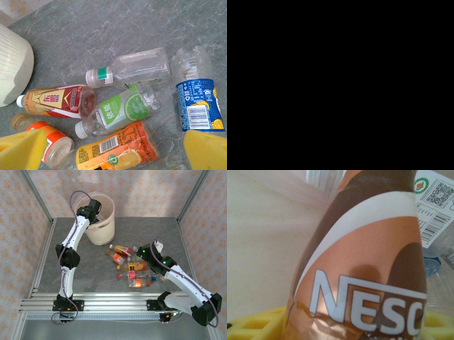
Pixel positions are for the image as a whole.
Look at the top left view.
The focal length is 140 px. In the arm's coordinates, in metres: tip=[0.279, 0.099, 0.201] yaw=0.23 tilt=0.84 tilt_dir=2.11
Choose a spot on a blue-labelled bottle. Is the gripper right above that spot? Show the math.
Blue-labelled bottle: at (196, 99)
Spot straight below the gripper: (142, 133)
Offset right in the image ≈ 0.081 m
Offset up in the image ≈ 0.048 m
Image right, in the arm's axes = (cos(yaw), sin(yaw)) = (cos(0.23), sin(0.23)) = (0.974, 0.228)
Image up, in the arm's axes = (-sin(yaw), cos(yaw)) = (-0.228, 0.974)
Move = offset right * image right + offset up * image up = 0.081 * (0.974, 0.228) + 0.048 * (-0.228, 0.974) = (0.068, 0.065) m
Target = tip + move = (0.279, 0.099) + (0.068, 0.065) = (0.347, 0.164) m
Length of the move = sqrt(0.068^2 + 0.065^2) = 0.094 m
Lined up (within 0.02 m)? 0.094 >= 0.02, so no
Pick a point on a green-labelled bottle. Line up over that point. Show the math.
Green-labelled bottle: at (120, 110)
Spot straight below the gripper: (142, 133)
Offset right in the image ≈ -0.034 m
Offset up in the image ≈ 0.038 m
Image right, in the arm's axes = (cos(yaw), sin(yaw)) = (cos(0.23), sin(0.23)) = (0.974, 0.228)
Image up, in the arm's axes = (-sin(yaw), cos(yaw)) = (-0.228, 0.974)
Move = offset right * image right + offset up * image up = -0.034 * (0.974, 0.228) + 0.038 * (-0.228, 0.974) = (-0.042, 0.029) m
Target = tip + move = (0.279, 0.099) + (-0.042, 0.029) = (0.237, 0.128) m
Length of the move = sqrt((-0.042)^2 + 0.029^2) = 0.051 m
Already lined up (within 0.02 m)? 0.051 >= 0.02, so no
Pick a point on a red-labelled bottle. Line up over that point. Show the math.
Red-labelled bottle: at (57, 101)
Spot straight below the gripper: (142, 133)
Offset right in the image ≈ -0.156 m
Offset up in the image ≈ 0.058 m
Image right, in the arm's axes = (cos(yaw), sin(yaw)) = (cos(0.23), sin(0.23)) = (0.974, 0.228)
Image up, in the arm's axes = (-sin(yaw), cos(yaw)) = (-0.228, 0.974)
Move = offset right * image right + offset up * image up = -0.156 * (0.974, 0.228) + 0.058 * (-0.228, 0.974) = (-0.165, 0.021) m
Target = tip + move = (0.279, 0.099) + (-0.165, 0.021) = (0.114, 0.120) m
Length of the move = sqrt((-0.165)^2 + 0.021^2) = 0.166 m
Already lined up (within 0.02 m)? 0.166 >= 0.02, so no
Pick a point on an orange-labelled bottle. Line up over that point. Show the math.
Orange-labelled bottle: at (117, 148)
Spot straight below the gripper: (142, 133)
Offset right in the image ≈ -0.039 m
Offset up in the image ≈ -0.022 m
Image right, in the arm's axes = (cos(yaw), sin(yaw)) = (cos(0.23), sin(0.23)) = (0.974, 0.228)
Image up, in the arm's axes = (-sin(yaw), cos(yaw)) = (-0.228, 0.974)
Move = offset right * image right + offset up * image up = -0.039 * (0.974, 0.228) + (-0.022) * (-0.228, 0.974) = (-0.033, -0.030) m
Target = tip + move = (0.279, 0.099) + (-0.033, -0.030) = (0.246, 0.069) m
Length of the move = sqrt((-0.033)^2 + (-0.030)^2) = 0.045 m
Already lined up (within 0.02 m)? 0.045 >= 0.02, so no
